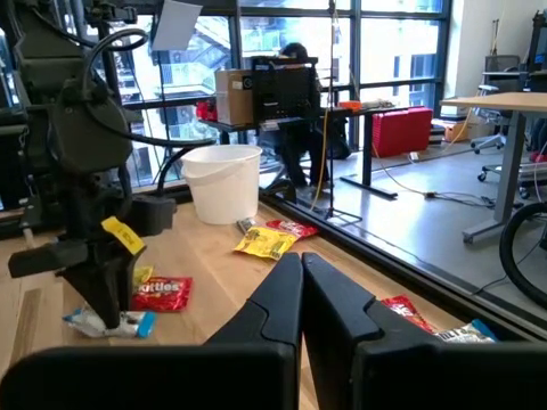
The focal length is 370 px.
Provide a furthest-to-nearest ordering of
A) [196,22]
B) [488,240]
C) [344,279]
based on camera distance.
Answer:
1. [196,22]
2. [488,240]
3. [344,279]

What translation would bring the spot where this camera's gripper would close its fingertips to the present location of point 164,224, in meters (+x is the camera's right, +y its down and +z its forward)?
(-0.123, 0.002, 0.276)

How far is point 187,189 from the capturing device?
81.6 centimetres

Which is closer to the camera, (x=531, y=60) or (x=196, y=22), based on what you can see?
(x=531, y=60)

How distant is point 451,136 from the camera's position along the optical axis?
4.871 m

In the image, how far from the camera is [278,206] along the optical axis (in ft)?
2.308

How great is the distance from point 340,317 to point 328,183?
3.335m

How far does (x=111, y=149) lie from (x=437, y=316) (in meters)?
0.351

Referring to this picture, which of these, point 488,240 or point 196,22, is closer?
point 488,240

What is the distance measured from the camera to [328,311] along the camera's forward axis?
7.3 cm

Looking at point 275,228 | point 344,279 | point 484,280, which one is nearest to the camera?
point 344,279

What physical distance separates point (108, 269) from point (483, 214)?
3040 mm

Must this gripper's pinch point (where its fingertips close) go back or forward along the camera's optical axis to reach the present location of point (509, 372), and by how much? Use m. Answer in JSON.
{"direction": "back", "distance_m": 0.074}

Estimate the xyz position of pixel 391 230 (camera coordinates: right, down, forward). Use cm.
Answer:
(84.6, 18.4, 266.5)

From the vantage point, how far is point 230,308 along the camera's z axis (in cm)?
41.6

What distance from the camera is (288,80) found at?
7.989 ft

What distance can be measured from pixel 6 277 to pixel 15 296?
6.6 cm

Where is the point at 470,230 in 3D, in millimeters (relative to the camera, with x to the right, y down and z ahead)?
(1290, 169, 2431)

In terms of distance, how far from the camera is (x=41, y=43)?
362mm

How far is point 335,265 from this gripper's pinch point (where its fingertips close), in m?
0.394

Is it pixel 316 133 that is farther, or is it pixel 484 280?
pixel 316 133

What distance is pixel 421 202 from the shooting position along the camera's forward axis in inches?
123.48

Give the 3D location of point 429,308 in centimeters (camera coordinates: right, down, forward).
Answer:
(16.5, 11.0, 39.3)

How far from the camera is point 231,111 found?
244.8cm

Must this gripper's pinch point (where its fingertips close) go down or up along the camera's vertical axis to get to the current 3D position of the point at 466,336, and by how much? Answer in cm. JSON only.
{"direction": "down", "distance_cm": 10.0}

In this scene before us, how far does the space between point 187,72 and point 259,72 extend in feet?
4.818

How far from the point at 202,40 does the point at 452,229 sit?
2.786 meters
